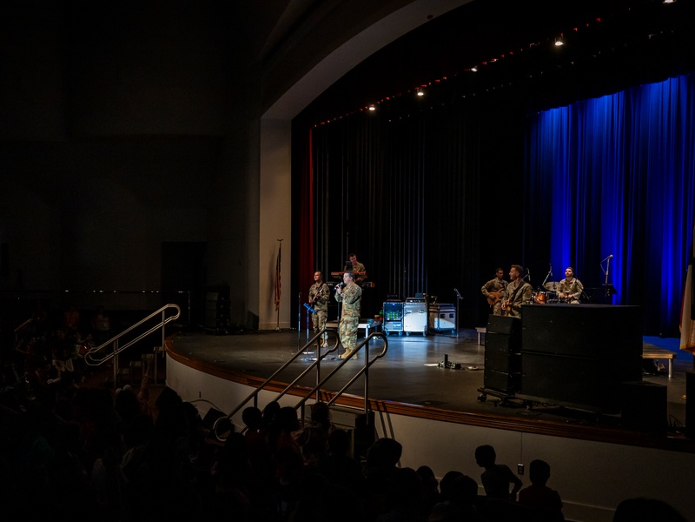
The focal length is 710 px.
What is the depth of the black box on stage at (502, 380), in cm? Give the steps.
Edges: (483, 379), (520, 384)
Physical span: about 37.1 cm
Apparent span = sqrt((520 - 483)^2 + (384 - 379)^2) = 37 px
Depth = focal length * physical span / apparent span = 710 * 37.1 / 37 = 711.9 cm
